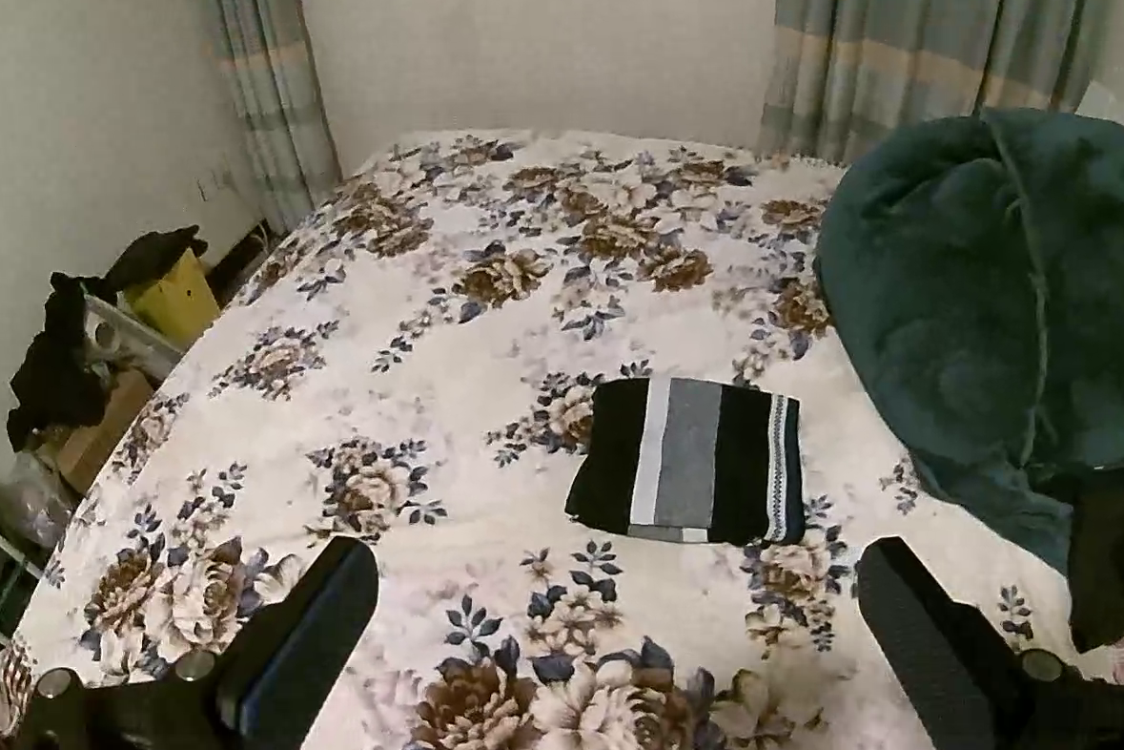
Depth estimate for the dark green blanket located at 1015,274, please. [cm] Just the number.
75.4

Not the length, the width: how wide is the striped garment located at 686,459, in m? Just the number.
0.284

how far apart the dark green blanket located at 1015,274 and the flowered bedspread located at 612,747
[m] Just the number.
0.855

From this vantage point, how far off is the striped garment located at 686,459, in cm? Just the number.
76.9

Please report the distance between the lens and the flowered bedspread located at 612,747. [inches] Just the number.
20.4

